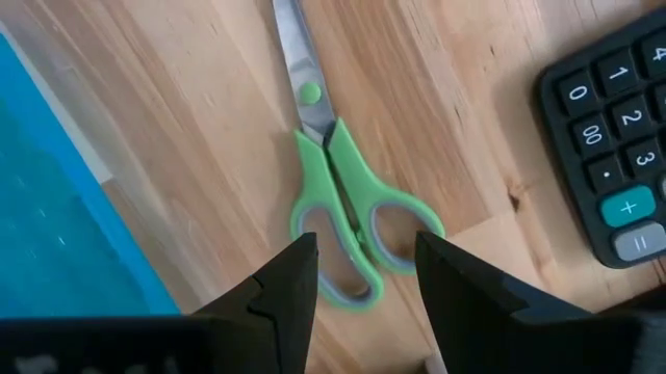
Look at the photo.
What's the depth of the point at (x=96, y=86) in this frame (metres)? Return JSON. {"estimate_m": 0.159}
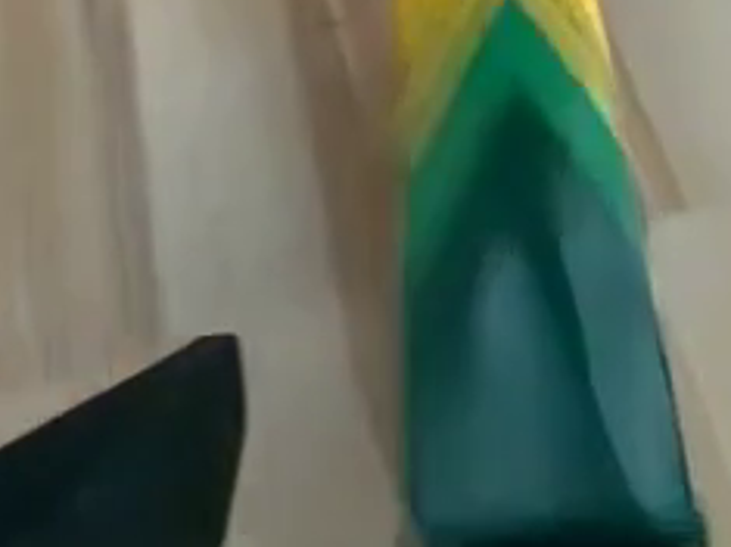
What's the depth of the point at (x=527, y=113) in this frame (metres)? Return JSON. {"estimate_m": 0.103}
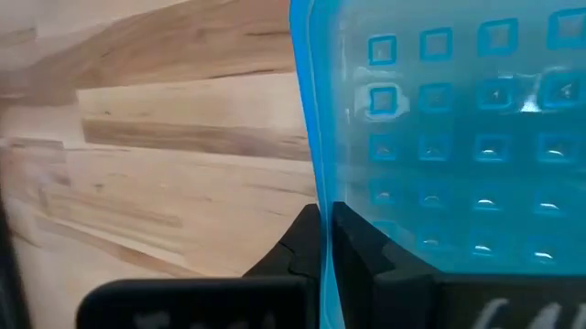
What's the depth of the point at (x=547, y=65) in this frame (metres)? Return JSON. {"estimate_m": 0.096}
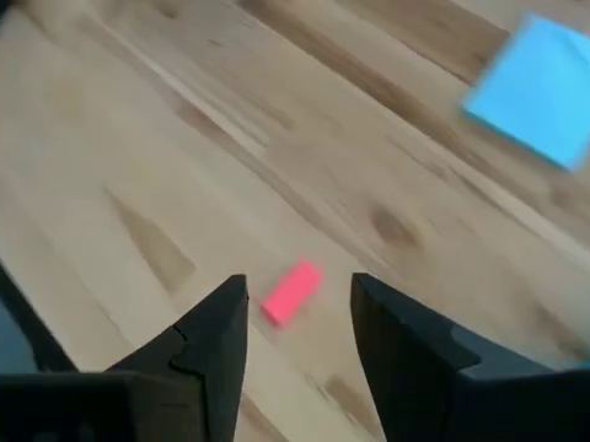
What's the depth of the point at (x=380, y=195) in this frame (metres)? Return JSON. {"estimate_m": 0.280}
